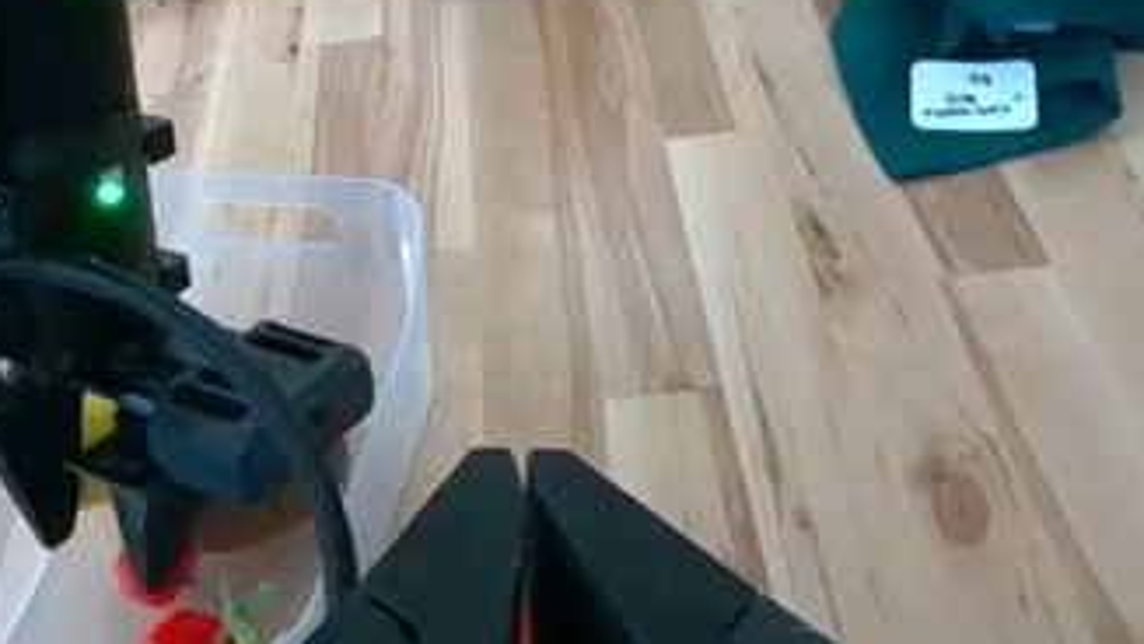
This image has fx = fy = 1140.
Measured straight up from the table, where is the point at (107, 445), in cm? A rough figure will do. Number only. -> 10
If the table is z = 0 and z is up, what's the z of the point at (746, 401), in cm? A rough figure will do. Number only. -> 0
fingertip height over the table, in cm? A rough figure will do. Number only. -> 24
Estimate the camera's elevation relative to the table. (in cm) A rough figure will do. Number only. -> 34
